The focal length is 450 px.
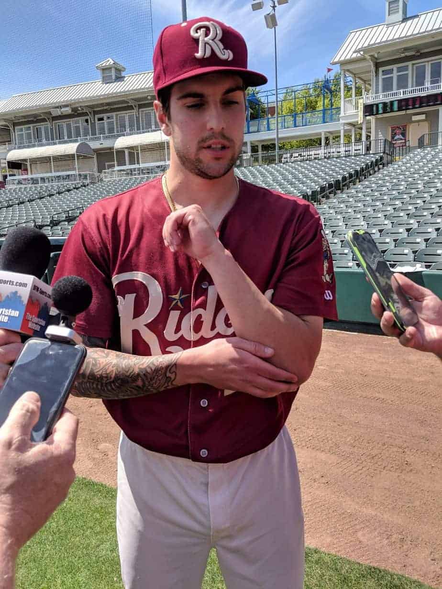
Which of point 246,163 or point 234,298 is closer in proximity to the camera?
point 234,298

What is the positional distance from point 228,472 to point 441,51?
3194cm

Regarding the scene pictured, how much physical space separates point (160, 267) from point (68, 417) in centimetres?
65

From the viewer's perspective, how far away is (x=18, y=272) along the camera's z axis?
114cm

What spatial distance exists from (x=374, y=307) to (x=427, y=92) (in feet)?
95.5

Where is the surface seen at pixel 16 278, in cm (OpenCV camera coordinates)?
(-47, -4, 104)

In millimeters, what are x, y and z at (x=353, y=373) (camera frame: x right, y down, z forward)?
(1500, 894, 5141)

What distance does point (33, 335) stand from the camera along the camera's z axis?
107 cm

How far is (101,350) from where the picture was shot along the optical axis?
1.51 meters

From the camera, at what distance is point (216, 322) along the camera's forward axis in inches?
60.3

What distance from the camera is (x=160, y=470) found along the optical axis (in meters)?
1.57

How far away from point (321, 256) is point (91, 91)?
140 feet

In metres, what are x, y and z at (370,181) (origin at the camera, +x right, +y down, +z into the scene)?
(5.37, -4.03, 16.28)

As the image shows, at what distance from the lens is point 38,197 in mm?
26469

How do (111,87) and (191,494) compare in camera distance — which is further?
(111,87)

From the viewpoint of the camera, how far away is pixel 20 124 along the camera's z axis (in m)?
42.1

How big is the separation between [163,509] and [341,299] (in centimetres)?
564

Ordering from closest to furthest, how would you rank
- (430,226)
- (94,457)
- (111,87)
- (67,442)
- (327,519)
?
1. (67,442)
2. (327,519)
3. (94,457)
4. (430,226)
5. (111,87)

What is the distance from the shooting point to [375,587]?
2365 mm

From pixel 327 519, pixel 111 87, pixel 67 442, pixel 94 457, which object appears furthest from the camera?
pixel 111 87

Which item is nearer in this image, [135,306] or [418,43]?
[135,306]

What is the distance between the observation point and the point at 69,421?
98 centimetres

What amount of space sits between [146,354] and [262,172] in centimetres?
2138
